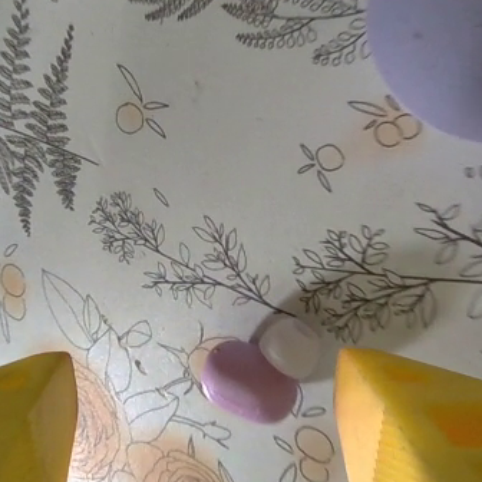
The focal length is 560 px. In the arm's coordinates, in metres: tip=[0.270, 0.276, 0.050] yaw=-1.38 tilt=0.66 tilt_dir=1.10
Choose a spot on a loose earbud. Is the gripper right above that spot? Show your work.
Loose earbud: pixel (250, 377)
Spot straight below the gripper: (274, 328)
Gap right in the picture: about -0.004 m
Gap up in the picture: about -0.009 m
Picture right, in the arm's axes = (cos(yaw), sin(yaw)) = (cos(-1.38), sin(-1.38)) = (0.190, -0.982)
Picture up, in the arm's axes = (-sin(yaw), cos(yaw)) = (0.982, 0.190)
Move = gap right * picture right + gap up * picture up = -0.004 * (0.190, -0.982) + (-0.009) * (0.982, 0.190) = (-0.010, 0.002) m
Target = tip + move = (0.270, 0.276) + (-0.010, 0.002) = (0.260, 0.278) m
Length of the move = sqrt((-0.010)^2 + 0.002^2) = 0.010 m
Lined up (within 0.02 m)? 0.010 < 0.02, so yes
